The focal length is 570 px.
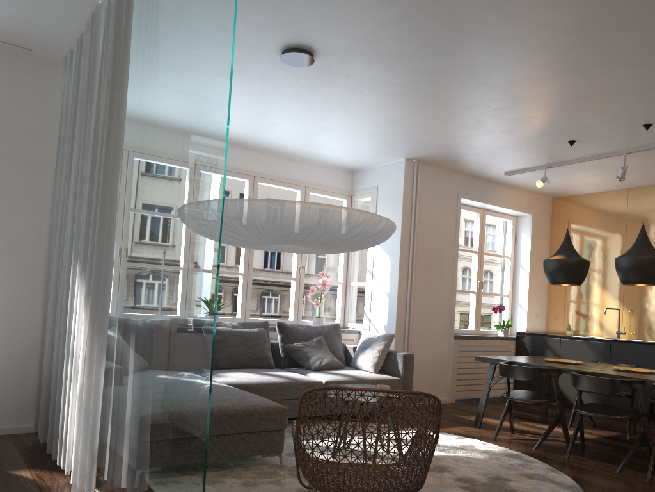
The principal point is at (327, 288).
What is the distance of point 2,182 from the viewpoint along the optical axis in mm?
4093

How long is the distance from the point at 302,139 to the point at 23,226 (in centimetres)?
285

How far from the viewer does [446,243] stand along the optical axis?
677 cm

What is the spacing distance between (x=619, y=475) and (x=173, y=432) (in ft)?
10.9

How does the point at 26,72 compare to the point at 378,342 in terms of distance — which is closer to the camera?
the point at 26,72

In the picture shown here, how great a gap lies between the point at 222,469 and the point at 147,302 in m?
1.46

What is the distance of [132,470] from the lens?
102 inches

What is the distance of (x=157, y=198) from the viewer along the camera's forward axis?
257 cm

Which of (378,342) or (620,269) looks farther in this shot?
(378,342)

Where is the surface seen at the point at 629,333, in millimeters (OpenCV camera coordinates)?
(3745, 556, 7025)

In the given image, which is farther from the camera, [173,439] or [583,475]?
[583,475]

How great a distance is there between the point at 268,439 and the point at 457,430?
227cm

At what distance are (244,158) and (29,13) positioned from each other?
2893 mm

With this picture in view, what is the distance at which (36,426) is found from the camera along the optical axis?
4.05 metres

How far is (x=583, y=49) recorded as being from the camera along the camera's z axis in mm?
3574

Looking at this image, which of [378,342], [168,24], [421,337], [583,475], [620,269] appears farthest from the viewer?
[421,337]

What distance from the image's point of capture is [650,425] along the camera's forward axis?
241 inches

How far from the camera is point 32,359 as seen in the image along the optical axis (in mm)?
4217

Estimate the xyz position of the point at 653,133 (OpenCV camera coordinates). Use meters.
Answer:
(2.92, -1.39, 5.07)

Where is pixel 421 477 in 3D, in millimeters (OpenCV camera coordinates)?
(437, 881, 2641)

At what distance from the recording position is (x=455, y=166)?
21.7ft

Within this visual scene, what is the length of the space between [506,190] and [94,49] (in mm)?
5520

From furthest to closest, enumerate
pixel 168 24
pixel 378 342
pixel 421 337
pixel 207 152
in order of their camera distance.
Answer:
1. pixel 421 337
2. pixel 378 342
3. pixel 168 24
4. pixel 207 152
